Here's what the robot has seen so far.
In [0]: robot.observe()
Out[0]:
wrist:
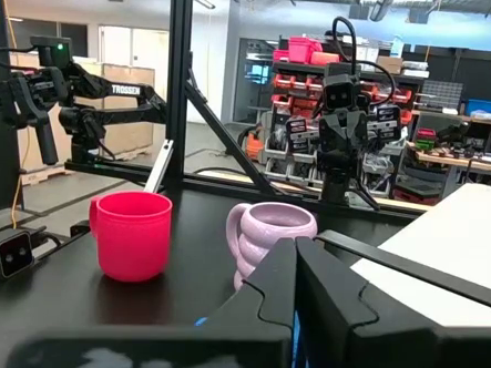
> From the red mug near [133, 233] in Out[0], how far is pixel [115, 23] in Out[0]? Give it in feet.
About 15.9 ft
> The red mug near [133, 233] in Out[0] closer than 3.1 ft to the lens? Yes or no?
Yes
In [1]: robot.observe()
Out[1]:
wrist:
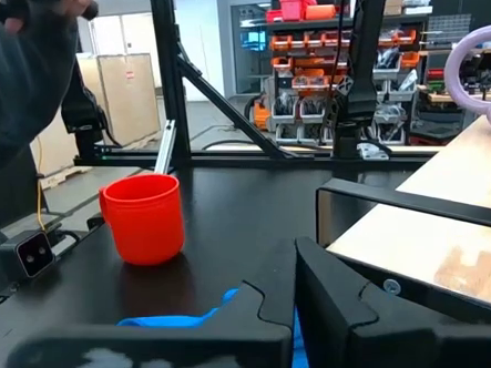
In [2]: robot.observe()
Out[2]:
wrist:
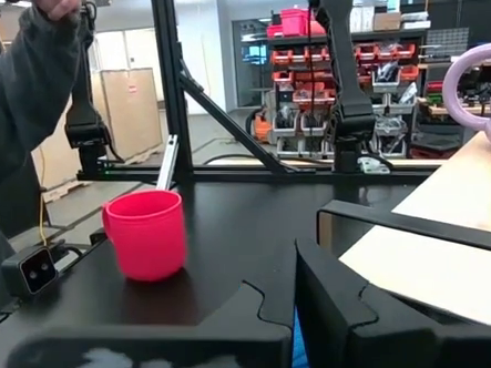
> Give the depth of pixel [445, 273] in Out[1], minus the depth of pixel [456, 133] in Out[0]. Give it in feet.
-6.7 ft
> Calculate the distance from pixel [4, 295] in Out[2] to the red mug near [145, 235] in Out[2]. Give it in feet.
About 0.7 ft
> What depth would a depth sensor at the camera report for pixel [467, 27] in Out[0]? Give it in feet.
About 12.8 ft
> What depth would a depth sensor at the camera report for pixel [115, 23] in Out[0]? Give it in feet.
About 14.9 ft
